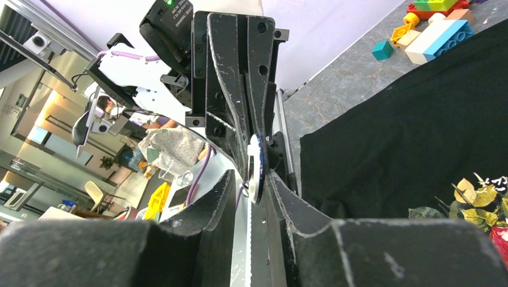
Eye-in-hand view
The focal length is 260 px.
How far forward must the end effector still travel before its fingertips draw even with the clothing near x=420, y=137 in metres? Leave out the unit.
0.146
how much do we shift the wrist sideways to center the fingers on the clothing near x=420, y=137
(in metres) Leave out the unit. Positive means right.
0.229
